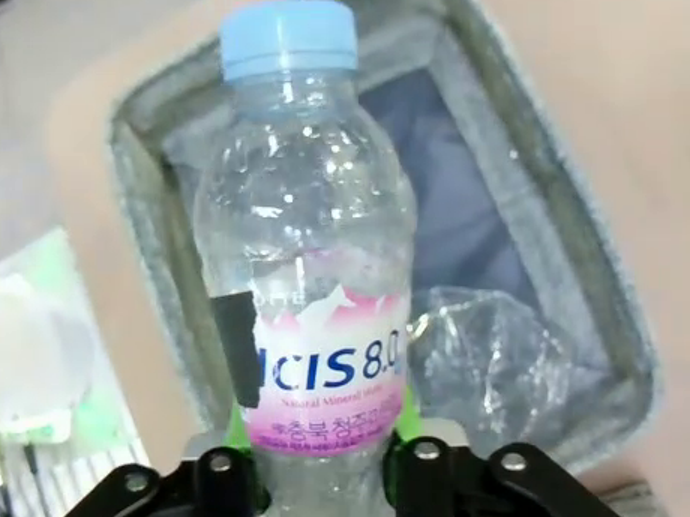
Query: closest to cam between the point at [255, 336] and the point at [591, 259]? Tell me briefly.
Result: The point at [255, 336] is closer to the camera.
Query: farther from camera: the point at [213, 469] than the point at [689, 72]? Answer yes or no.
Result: no
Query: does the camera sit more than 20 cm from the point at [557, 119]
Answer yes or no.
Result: yes
